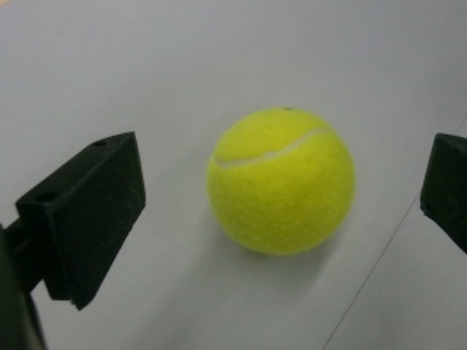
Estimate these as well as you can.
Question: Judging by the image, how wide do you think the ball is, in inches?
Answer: roughly 2.4 in

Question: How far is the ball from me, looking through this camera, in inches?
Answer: roughly 4.7 in

